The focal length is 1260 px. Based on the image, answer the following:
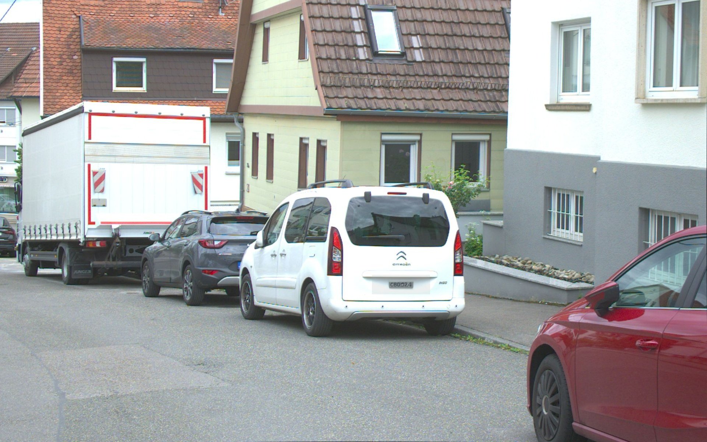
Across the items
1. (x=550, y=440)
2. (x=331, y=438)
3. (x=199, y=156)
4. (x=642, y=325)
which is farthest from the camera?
(x=199, y=156)

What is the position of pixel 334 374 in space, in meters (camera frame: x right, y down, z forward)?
(-0.15, 1.42, 11.46)

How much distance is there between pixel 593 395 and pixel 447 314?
7.42 metres

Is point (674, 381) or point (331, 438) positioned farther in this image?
point (331, 438)

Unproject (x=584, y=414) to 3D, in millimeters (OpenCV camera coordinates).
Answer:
(1322, 1114, 7148)

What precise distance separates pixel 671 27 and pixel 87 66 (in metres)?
32.4

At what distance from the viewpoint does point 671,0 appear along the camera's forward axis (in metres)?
15.7

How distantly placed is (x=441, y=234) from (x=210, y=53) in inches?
1247

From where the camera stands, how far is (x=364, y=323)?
1428 cm

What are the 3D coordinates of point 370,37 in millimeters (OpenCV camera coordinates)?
(407, -3647, 25872)

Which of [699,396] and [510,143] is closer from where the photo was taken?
[699,396]

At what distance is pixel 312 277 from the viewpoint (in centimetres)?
1485

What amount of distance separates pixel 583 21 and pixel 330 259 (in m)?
7.54

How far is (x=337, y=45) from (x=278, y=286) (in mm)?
10390

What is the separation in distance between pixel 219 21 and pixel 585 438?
4152cm

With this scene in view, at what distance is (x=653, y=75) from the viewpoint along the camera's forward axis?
631 inches

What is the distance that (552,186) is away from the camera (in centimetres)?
2078

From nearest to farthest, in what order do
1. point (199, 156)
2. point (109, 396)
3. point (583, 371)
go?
point (583, 371) < point (109, 396) < point (199, 156)

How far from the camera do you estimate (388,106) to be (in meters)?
24.9

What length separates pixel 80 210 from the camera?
25376 millimetres

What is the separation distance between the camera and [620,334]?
6.68 meters

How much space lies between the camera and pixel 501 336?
14542 mm
